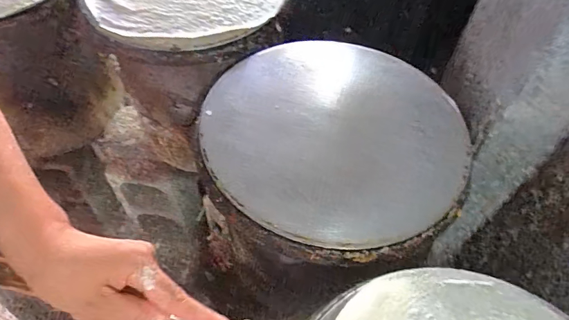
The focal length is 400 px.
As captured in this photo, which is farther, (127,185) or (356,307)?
(127,185)

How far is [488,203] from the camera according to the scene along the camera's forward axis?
859 mm

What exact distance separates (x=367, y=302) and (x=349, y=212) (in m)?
0.117

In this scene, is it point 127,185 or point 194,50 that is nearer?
point 194,50

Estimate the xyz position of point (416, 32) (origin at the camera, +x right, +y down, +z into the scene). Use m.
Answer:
(0.357, -0.346, 1.093)

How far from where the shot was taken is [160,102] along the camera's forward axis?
0.846m

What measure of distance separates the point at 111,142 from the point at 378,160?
2.635 ft

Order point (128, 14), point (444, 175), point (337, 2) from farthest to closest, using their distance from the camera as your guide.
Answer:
point (337, 2) → point (128, 14) → point (444, 175)

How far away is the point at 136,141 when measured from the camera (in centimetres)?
108.8

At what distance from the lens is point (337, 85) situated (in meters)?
0.650

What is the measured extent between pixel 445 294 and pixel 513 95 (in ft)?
1.169

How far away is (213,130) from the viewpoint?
590 mm

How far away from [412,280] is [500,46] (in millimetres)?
443

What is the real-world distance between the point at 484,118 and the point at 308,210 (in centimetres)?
40.7

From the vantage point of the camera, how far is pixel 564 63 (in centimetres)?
55.7

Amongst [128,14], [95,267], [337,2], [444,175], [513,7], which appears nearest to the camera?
[95,267]

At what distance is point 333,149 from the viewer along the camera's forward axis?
571 millimetres

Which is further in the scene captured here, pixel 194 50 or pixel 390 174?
pixel 194 50

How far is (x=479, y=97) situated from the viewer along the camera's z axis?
74.1 cm

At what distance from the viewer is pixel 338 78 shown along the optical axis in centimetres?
66.1

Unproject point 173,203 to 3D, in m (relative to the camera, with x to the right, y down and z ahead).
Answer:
(-0.332, 0.131, 1.208)

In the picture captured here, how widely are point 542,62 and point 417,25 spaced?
56.6cm

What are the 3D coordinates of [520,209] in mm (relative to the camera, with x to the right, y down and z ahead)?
(463, 97, 793)
